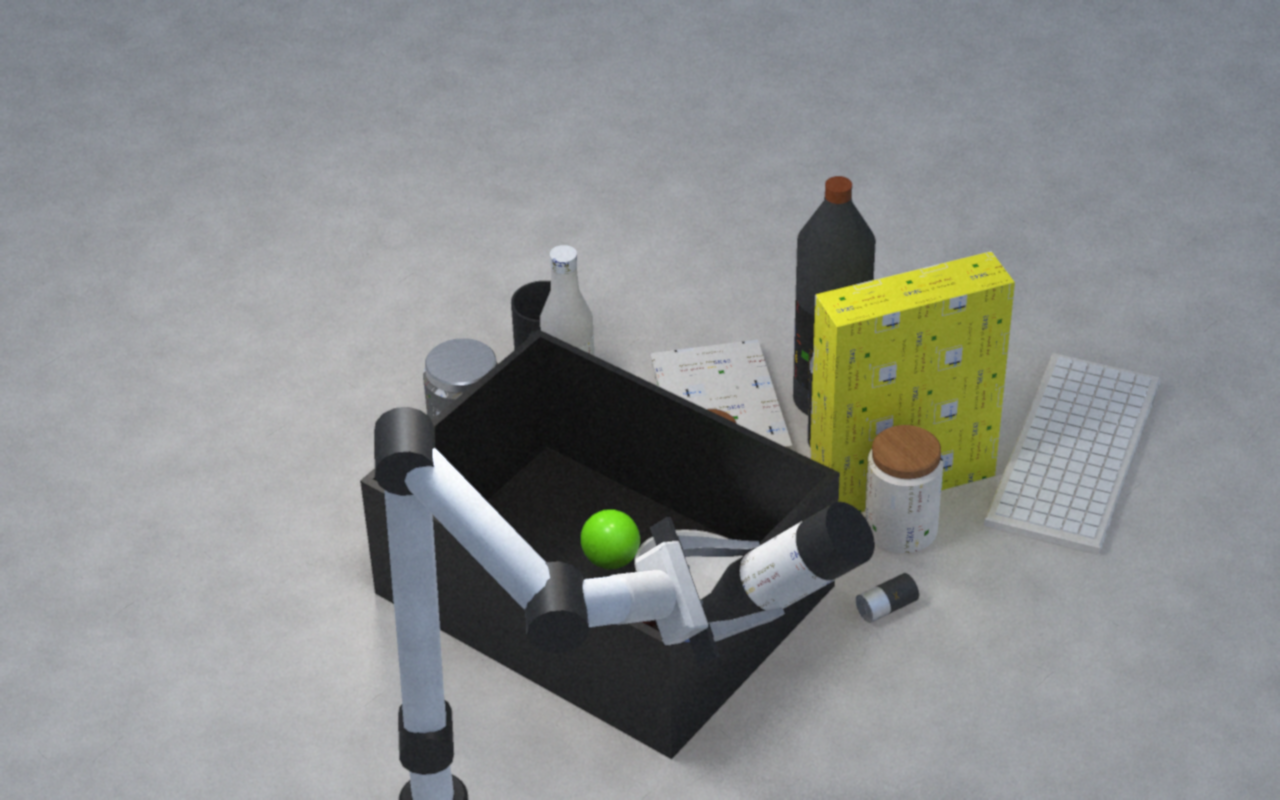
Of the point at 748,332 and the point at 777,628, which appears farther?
the point at 748,332

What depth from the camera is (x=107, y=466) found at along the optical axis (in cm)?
286.5

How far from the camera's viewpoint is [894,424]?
271.0 centimetres

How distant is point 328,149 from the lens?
3.321 m

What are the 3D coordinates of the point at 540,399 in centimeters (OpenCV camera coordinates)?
(-11.3, -0.1, 281.5)

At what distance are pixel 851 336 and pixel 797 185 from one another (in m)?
0.674

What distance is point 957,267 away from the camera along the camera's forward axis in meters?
2.654

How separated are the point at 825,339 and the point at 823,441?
14.2 cm

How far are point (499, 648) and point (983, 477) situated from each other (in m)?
0.601

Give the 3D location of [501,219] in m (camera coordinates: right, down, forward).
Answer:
(-0.178, -0.232, 3.199)

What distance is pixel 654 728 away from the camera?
250.9 cm

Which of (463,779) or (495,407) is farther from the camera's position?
(495,407)

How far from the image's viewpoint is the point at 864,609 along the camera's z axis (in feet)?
8.684

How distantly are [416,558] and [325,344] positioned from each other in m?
0.863

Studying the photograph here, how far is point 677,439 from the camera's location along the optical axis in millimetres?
2710

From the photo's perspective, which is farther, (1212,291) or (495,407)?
(1212,291)

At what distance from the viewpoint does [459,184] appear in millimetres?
3257
